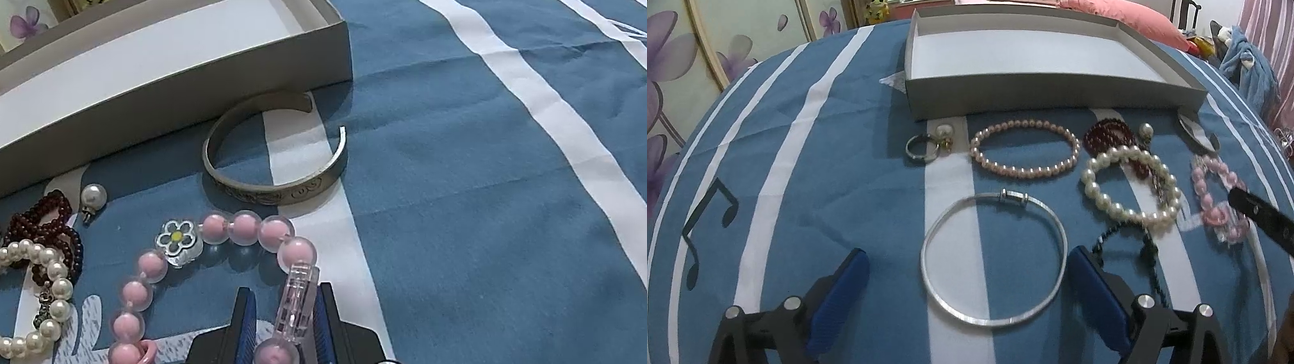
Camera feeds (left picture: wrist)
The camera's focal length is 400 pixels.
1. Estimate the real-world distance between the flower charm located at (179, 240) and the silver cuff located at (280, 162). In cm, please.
5.7 cm
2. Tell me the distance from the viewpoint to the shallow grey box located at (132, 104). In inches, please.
7.4 in
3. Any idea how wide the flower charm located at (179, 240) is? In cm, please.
1.7 cm
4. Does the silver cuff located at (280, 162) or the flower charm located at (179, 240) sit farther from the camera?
the silver cuff
